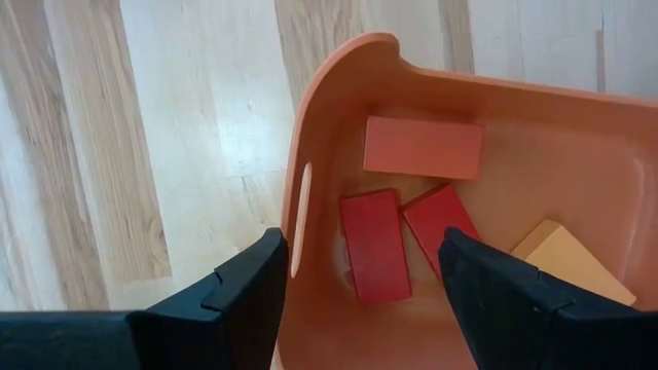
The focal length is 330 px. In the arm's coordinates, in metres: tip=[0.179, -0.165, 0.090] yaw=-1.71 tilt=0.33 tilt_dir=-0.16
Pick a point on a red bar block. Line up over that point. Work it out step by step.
Red bar block: at (368, 210)
Where the gripper would land: (349, 220)
Error right in the picture ≈ 0.011 m
Error up in the picture ≈ 0.006 m
Picture right, in the arm's axes = (cos(yaw), sin(yaw)) = (cos(-1.71), sin(-1.71)) = (-0.139, -0.990)
Picture up, in the arm's axes = (-sin(yaw), cos(yaw)) = (0.990, -0.139)
Move = error right × picture right + error up × picture up = 0.011 × (-0.139, -0.990) + 0.006 × (0.990, -0.139) = (0.004, -0.012) m
Target = tip + move = (0.179, -0.165) + (0.004, -0.012) = (0.183, -0.177) m
Length of the move = √(0.004² + (-0.012)²) = 0.013 m
Lined up before moving (within 0.02 m)? 0.013 < 0.02, so yes
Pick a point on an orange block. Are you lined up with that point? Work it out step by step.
Orange block: at (426, 148)
Where the gripper would land: (349, 220)
Error right in the picture ≈ 0.041 m
Error up in the picture ≈ 0.039 m
Picture right, in the arm's axes = (cos(yaw), sin(yaw)) = (cos(-1.71), sin(-1.71)) = (-0.139, -0.990)
Picture up, in the arm's axes = (-sin(yaw), cos(yaw)) = (0.990, -0.139)
Move = error right × picture right + error up × picture up = 0.041 × (-0.139, -0.990) + 0.039 × (0.990, -0.139) = (0.033, -0.046) m
Target = tip + move = (0.179, -0.165) + (0.033, -0.046) = (0.212, -0.211) m
Length of the move = √(0.033² + (-0.046)²) = 0.057 m
Lined up (within 0.02 m)? 0.057 ≥ 0.02, so no
